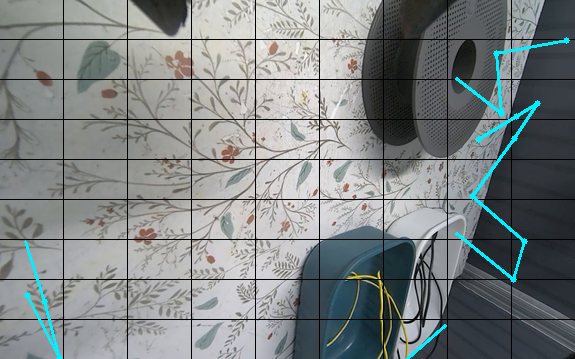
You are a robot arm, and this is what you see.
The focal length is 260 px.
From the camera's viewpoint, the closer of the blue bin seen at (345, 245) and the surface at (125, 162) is the surface at (125, 162).
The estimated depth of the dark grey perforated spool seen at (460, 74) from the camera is 12 in.
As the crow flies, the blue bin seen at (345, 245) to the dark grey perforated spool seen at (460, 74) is 9 in.
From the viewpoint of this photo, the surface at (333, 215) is 13 in away.
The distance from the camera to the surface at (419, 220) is 16 in.
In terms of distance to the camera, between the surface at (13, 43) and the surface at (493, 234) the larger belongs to the surface at (493, 234).
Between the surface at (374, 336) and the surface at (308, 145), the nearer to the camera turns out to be the surface at (308, 145).
